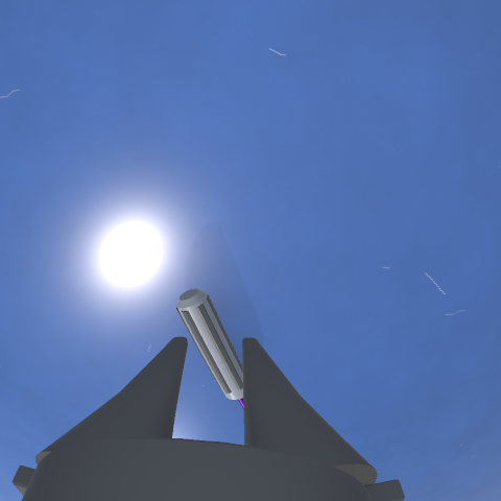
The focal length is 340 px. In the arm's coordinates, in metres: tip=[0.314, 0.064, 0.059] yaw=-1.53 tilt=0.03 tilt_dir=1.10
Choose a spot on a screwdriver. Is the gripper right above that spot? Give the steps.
Screwdriver: at (212, 341)
Where the gripper would land: (226, 263)
Error right in the picture ≈ -0.008 m
Error up in the picture ≈ -0.039 m
Picture right, in the arm's axes = (cos(yaw), sin(yaw)) = (cos(-1.53), sin(-1.53)) = (0.041, -0.999)
Picture up, in the arm's axes = (-sin(yaw), cos(yaw)) = (0.999, 0.041)
Move = error right × picture right + error up × picture up = -0.008 × (0.041, -0.999) + (-0.039) × (0.999, 0.041) = (-0.039, 0.006) m
Goal = tip + move = (0.314, 0.064) + (-0.039, 0.006) = (0.275, 0.070) m
Distance to move = √((-0.039)² + 0.006²) = 0.039 m
Lined up (within 0.02 m)? 0.039 ≥ 0.02, so no
